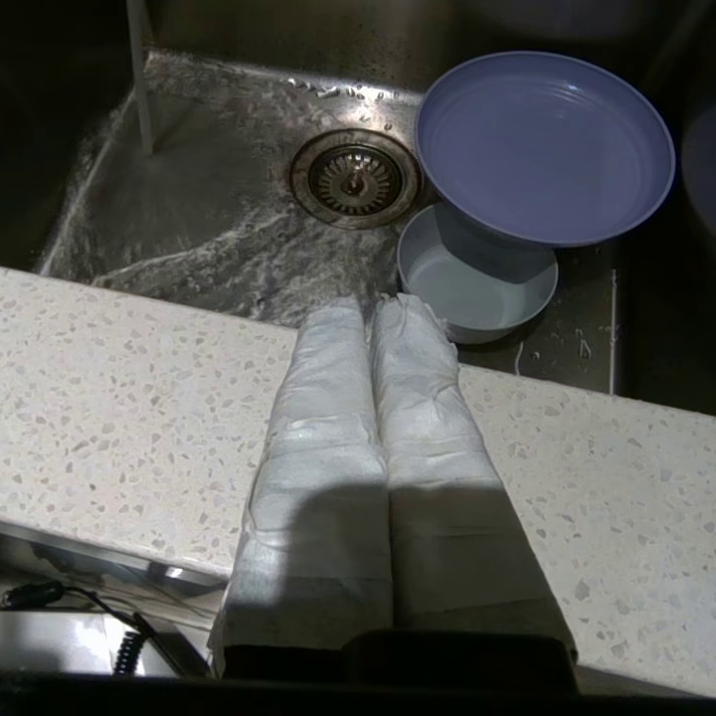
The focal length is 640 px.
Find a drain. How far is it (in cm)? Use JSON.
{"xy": [354, 175], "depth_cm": 56.8}
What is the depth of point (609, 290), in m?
0.517
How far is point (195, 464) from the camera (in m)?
0.231
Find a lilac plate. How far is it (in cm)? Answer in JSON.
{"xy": [544, 137], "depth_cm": 50.2}
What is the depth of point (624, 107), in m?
0.503
